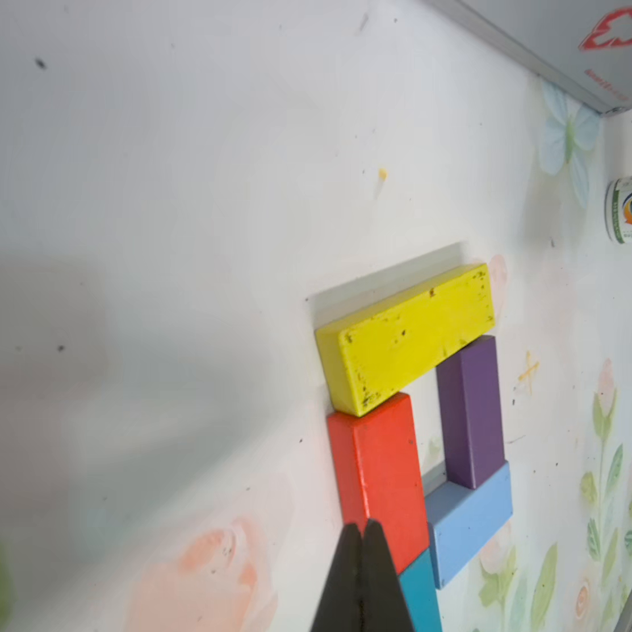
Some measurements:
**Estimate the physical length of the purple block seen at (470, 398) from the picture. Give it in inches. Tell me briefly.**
Somewhere around 2.4 inches.

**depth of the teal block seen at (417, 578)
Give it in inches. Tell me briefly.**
5.8 inches.

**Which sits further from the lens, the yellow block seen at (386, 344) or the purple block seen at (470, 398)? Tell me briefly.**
It's the purple block.

